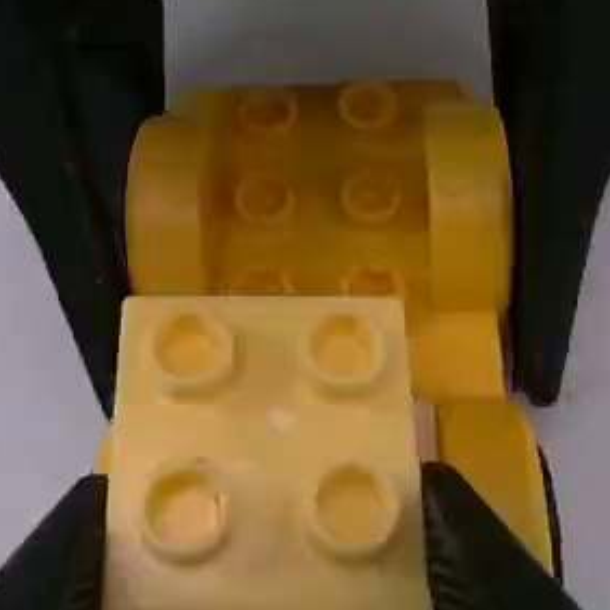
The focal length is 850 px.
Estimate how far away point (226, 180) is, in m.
0.130
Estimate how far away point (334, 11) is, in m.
0.183
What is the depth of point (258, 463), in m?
0.089
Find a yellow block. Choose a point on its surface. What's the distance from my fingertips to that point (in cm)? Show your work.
Where the fingertips would meet: pixel (274, 517), depth ~ 9.5 cm
Yellow block: pixel (262, 585), depth ~ 8.3 cm
Ahead = object depth - fingertip depth = 8.3 - 9.5 = -1.2 cm
Right of the fingertips ~ -0.1 cm
Down from the fingertips ~ 0.2 cm
Distance = sqrt(ahead**2 + right**2 + down**2) = sqrt((-1.2)**2 + (-0.1)**2 + 0.2**2) = 1.2 cm
